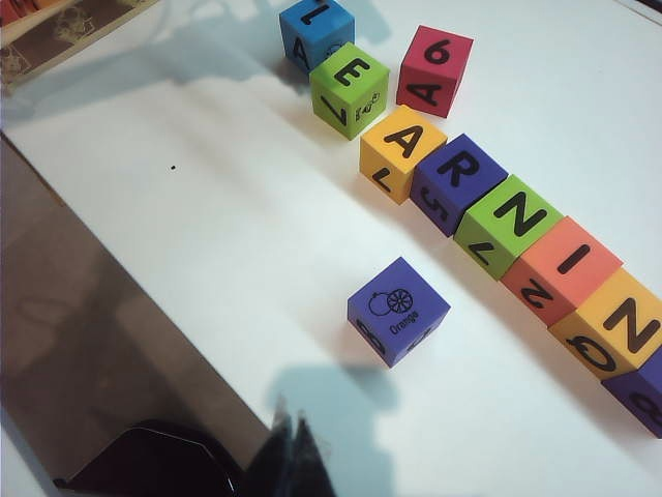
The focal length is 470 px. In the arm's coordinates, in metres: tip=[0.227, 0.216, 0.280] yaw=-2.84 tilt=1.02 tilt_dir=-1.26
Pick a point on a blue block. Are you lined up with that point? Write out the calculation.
Blue block: at (316, 26)
Spot straight below the gripper: (332, 470)
Offset right in the image ≈ -0.023 m
Offset up in the image ≈ 0.365 m
Image right, in the arm's axes = (cos(yaw), sin(yaw)) = (cos(-2.84), sin(-2.84)) = (-0.955, -0.297)
Image up, in the arm's axes = (-sin(yaw), cos(yaw)) = (0.297, -0.955)
Move = offset right · image right + offset up · image up = -0.023 · (-0.955, -0.297) + 0.365 · (0.297, -0.955) = (0.130, -0.342) m
Goal = tip + move = (0.227, 0.216) + (0.130, -0.342) = (0.357, -0.126) m
Length of the move = √(0.130² + (-0.342)²) = 0.366 m
Lined up (within 0.02 m)? 0.366 ≥ 0.02, so no
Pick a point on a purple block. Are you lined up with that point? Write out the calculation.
Purple block: at (396, 310)
Spot straight below the gripper: (332, 470)
Offset right in the image ≈ 0.043 m
Offset up in the image ≈ 0.099 m
Image right, in the arm's axes = (cos(yaw), sin(yaw)) = (cos(-2.84), sin(-2.84)) = (-0.955, -0.297)
Image up, in the arm's axes = (-sin(yaw), cos(yaw)) = (0.297, -0.955)
Move = offset right · image right + offset up · image up = 0.043 · (-0.955, -0.297) + 0.099 · (0.297, -0.955) = (-0.012, -0.107) m
Goal = tip + move = (0.227, 0.216) + (-0.012, -0.107) = (0.215, 0.109) m
Length of the move = √((-0.012)² + (-0.107)²) = 0.108 m
Lined up (within 0.02 m)? 0.108 ≥ 0.02, so no
